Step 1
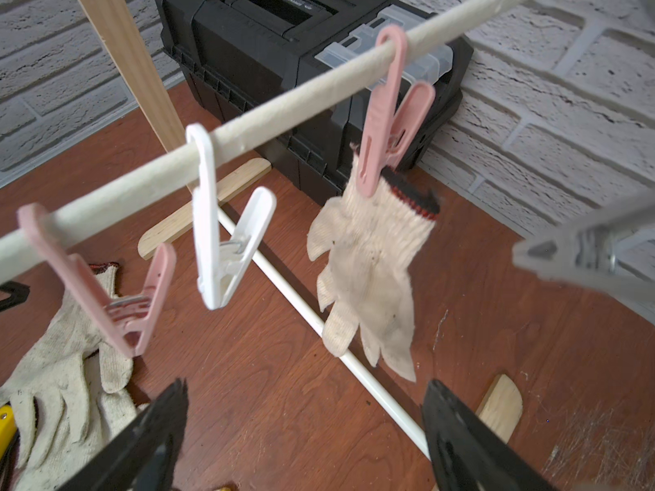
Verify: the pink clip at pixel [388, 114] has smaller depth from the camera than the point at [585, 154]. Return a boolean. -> True
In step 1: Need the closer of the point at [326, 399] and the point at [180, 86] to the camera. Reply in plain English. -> That would be the point at [326, 399].
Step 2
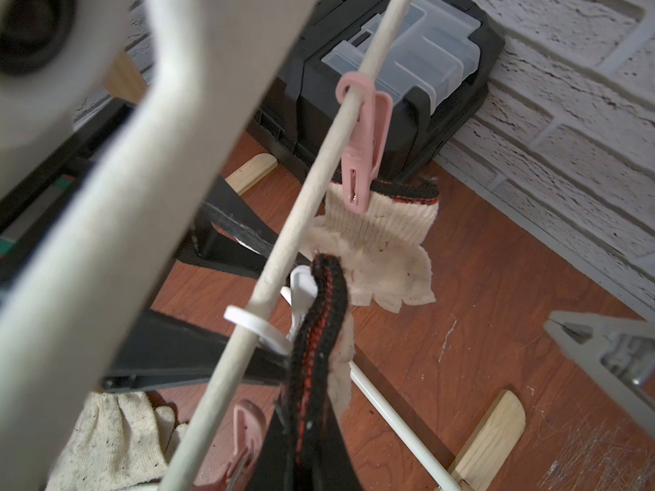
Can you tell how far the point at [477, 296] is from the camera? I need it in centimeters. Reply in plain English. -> The depth is 36.3 centimetres.
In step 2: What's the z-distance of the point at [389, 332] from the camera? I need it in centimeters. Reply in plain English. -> Somewhere near 34.4 centimetres.
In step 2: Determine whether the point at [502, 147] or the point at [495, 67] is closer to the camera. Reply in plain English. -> The point at [495, 67], I think.
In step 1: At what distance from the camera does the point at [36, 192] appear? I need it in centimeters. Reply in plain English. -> About 39.3 centimetres from the camera.
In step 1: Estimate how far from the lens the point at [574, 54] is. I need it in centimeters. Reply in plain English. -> It's roughly 27.2 centimetres from the lens.
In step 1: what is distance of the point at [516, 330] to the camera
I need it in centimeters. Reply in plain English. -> The depth is 34.9 centimetres.
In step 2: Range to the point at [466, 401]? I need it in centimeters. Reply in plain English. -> Close to 32.4 centimetres.
